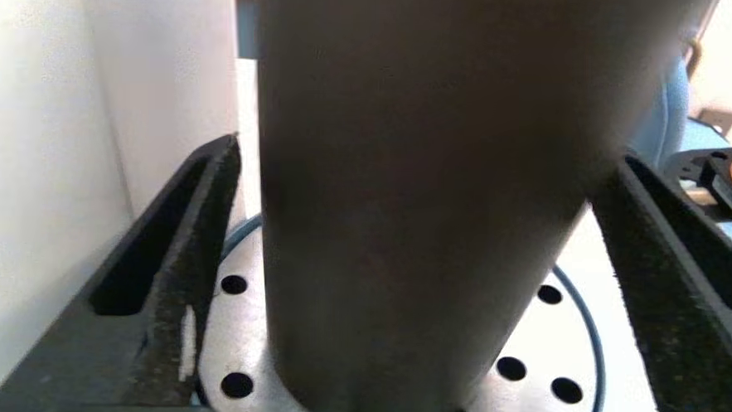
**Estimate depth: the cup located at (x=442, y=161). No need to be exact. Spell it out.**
Three inches

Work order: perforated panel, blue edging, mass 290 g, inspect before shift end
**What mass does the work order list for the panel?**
290 g

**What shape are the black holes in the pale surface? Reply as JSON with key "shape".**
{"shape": "round"}

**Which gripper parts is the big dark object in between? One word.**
Fingers

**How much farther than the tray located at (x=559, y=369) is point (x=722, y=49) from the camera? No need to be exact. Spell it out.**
Forty inches

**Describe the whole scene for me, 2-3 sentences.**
A large, dark, tapered object fills the middle of the view, with a black gripper finger on either side. Behind it is a pale surface with black holes and a blue edge. There's a plain white surface on the left and something blue in the background on the right.

